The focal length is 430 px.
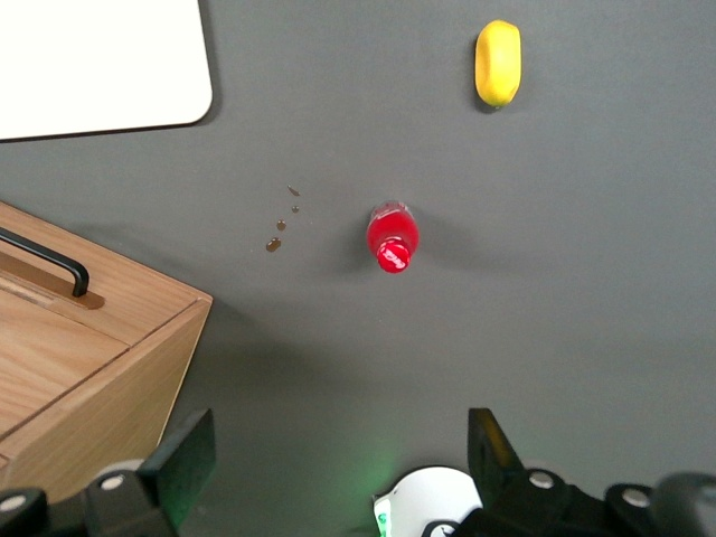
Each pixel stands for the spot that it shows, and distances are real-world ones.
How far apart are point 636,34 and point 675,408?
485 millimetres

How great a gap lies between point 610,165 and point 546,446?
15.57 inches

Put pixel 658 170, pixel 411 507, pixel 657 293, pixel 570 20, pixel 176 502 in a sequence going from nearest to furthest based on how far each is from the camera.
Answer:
1. pixel 176 502
2. pixel 570 20
3. pixel 658 170
4. pixel 657 293
5. pixel 411 507

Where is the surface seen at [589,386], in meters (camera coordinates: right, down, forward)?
(0.308, 0.161, 0.585)

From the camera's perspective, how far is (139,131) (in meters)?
0.515

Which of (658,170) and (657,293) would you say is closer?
(658,170)

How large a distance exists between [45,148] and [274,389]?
424mm

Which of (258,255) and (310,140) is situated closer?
(310,140)

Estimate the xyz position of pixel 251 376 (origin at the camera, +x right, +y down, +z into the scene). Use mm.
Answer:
(-157, 151, 602)

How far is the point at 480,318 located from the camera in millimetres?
563

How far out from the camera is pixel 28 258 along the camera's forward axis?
1.470 ft

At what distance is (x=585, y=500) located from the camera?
0.314 feet

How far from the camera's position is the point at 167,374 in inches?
20.12

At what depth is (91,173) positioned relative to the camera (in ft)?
1.745

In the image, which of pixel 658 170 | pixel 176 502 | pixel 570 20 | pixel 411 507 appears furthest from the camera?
pixel 411 507

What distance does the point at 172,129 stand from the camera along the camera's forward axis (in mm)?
512

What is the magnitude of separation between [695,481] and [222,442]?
0.629m

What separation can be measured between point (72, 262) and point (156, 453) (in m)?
0.402

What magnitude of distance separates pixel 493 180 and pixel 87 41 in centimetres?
49.5

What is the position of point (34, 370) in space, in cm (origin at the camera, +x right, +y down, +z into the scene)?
(-25.7, 8.0, 33.3)

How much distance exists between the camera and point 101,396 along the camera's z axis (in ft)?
1.149

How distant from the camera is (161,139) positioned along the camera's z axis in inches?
20.33

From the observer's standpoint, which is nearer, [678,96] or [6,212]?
[678,96]
